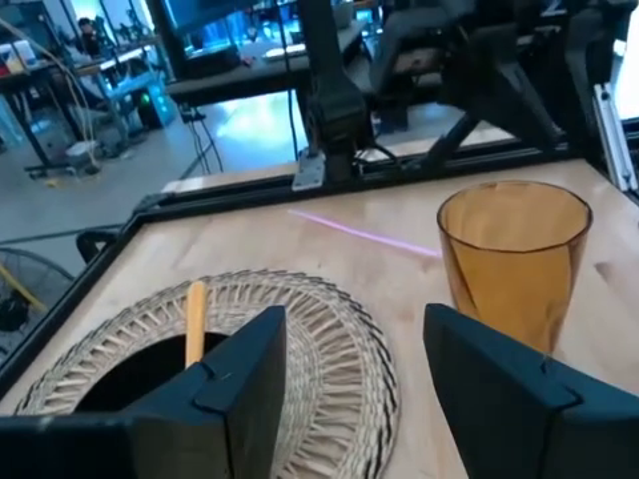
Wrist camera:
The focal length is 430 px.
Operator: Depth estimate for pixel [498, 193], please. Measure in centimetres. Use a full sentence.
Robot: Along the camera's viewing axis, pixel [498, 193] is 30.1 cm out.
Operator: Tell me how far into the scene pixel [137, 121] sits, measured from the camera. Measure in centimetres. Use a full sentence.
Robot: Along the camera's viewing axis, pixel [137, 121] is 489.4 cm out.
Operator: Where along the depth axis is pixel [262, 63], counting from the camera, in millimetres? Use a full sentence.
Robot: In this image, the depth of pixel [262, 63] is roughly 1074 mm.
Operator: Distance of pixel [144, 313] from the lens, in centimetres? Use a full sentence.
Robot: Pixel [144, 313] is at a depth of 52.5 cm.
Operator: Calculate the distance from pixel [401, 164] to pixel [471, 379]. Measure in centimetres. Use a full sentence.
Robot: As the crow flies, pixel [401, 164] to pixel [471, 379] is 65.8 cm.
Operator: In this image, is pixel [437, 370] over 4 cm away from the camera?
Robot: yes
